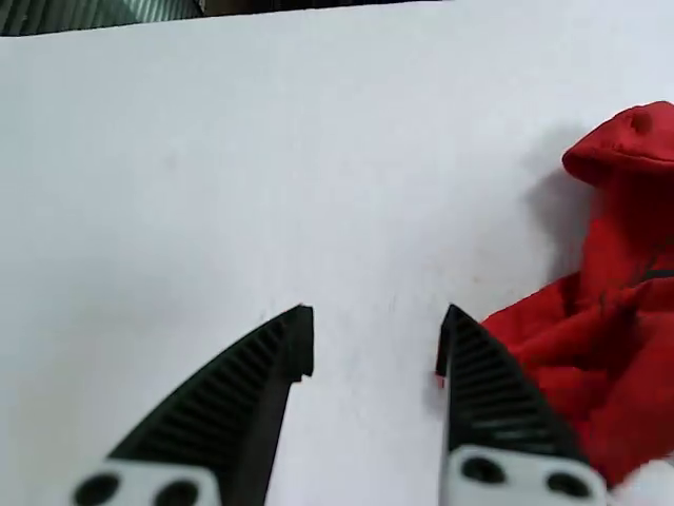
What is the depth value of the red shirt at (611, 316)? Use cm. 28.0 cm
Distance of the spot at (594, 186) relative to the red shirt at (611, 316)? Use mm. 118 mm
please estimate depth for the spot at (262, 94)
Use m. 0.426 m
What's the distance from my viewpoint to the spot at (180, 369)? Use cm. 34.7 cm
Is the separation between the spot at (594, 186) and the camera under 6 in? no
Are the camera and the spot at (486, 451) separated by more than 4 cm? yes
